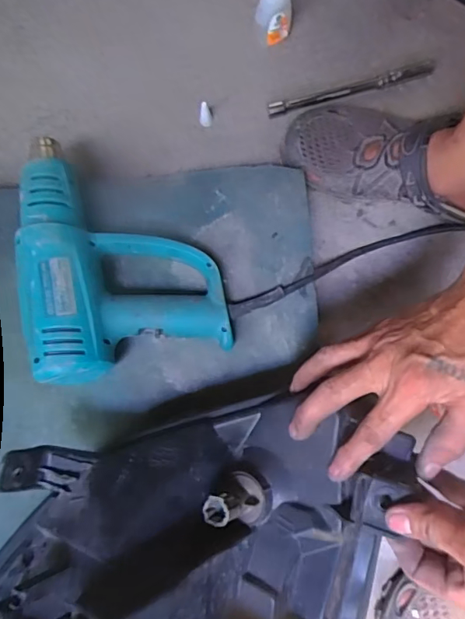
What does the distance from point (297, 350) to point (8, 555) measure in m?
0.308

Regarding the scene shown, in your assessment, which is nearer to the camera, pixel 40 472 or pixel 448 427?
pixel 448 427

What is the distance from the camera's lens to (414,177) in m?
0.485

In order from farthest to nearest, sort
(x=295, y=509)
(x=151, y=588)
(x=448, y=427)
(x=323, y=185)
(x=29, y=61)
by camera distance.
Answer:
(x=29, y=61) > (x=323, y=185) > (x=295, y=509) > (x=448, y=427) > (x=151, y=588)

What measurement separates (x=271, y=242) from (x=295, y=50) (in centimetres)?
26.1

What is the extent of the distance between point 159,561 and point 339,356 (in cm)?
18.9

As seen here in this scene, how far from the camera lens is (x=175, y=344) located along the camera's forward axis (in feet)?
1.587

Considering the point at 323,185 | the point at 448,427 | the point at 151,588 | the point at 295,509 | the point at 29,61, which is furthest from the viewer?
the point at 29,61

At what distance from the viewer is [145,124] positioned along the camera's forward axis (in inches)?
22.67

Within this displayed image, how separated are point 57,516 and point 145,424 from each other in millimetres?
124

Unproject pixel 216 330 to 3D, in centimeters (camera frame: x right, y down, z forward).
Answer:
(-1.5, 2.0, 46.2)

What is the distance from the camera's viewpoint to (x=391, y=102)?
0.578 metres

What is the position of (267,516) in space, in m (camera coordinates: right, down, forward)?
(0.026, 0.158, 0.371)

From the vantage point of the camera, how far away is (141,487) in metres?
0.356

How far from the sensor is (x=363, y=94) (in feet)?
1.901

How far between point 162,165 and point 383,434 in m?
0.391

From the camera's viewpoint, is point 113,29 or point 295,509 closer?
point 295,509

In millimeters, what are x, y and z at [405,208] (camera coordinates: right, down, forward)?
(193, -112, 551)

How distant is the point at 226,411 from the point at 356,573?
0.157 metres

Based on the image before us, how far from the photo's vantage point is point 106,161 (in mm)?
562

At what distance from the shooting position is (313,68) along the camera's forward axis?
0.592 metres

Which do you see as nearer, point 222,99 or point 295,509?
point 295,509

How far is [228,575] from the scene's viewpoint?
34.2cm
